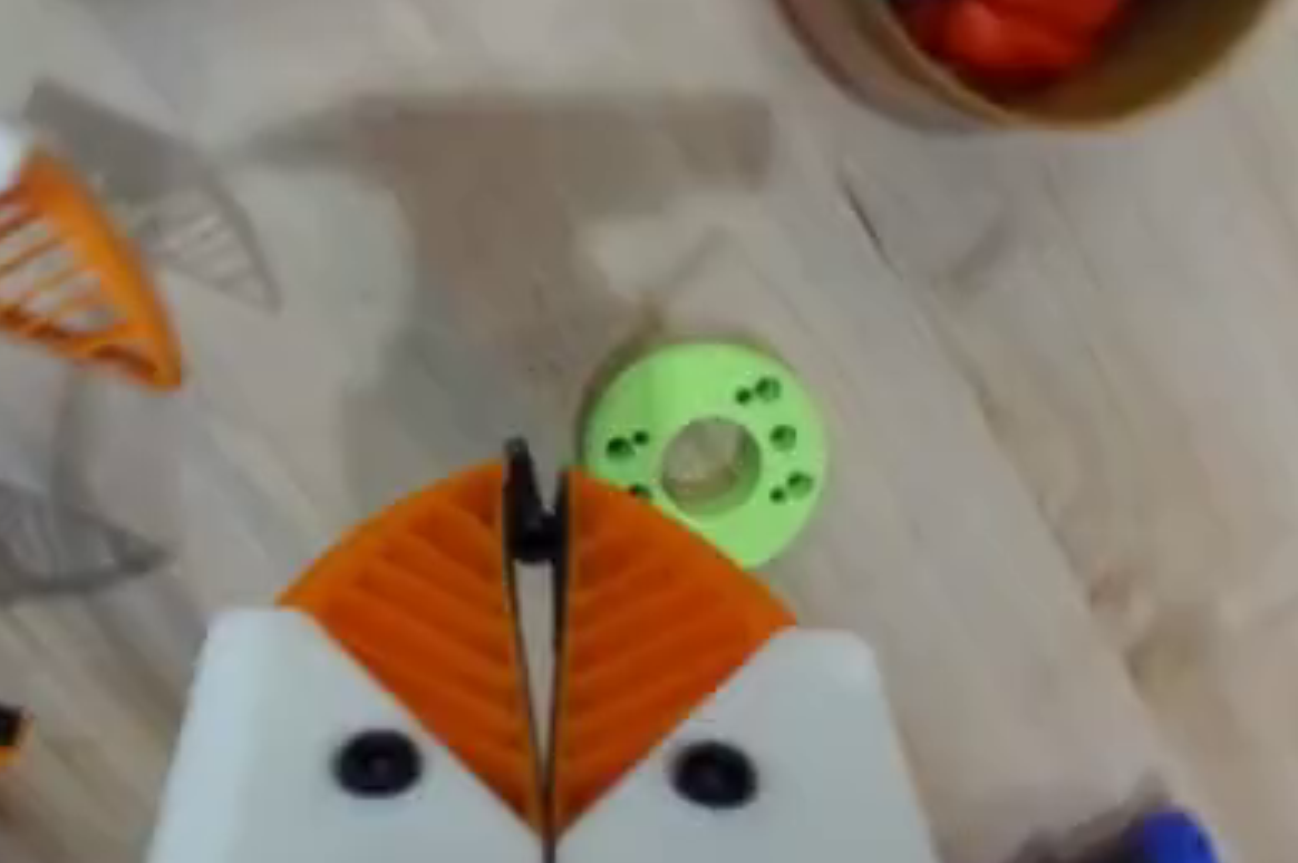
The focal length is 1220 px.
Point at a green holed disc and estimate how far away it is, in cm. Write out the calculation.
Pixel: (737, 476)
Edge pixels: (616, 377), (817, 497)
Apparent span = √((817 - 616)² + (497 - 377)²) = 234 px
Physical span ≈ 8.9 cm
Distance = focal length × physical span / apparent span = 1220 × 8.9 / 234 = 46.4 cm
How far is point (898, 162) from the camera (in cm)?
44.7
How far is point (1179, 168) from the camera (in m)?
0.46
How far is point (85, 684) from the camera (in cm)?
45.9
